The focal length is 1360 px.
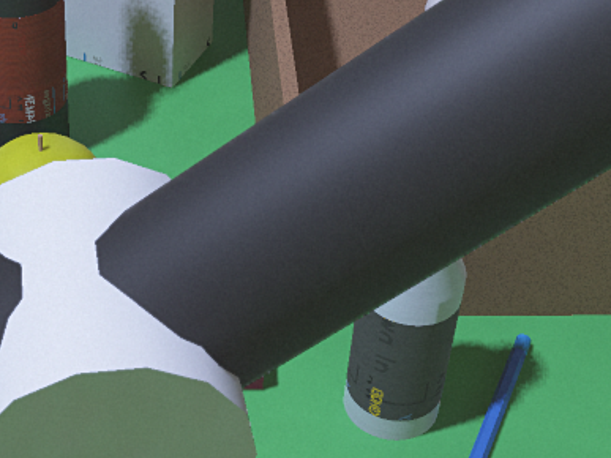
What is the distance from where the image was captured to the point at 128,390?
0.271 meters

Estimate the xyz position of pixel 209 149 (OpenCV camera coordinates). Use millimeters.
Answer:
(-62, -52, 880)

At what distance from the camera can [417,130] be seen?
261mm

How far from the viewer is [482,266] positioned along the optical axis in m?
0.757

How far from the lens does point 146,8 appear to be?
89.4cm

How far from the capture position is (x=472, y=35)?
0.852ft

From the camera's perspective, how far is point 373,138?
265 millimetres

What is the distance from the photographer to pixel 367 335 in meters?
0.673

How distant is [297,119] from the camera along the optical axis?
0.276 meters

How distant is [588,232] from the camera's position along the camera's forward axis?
2.453 ft
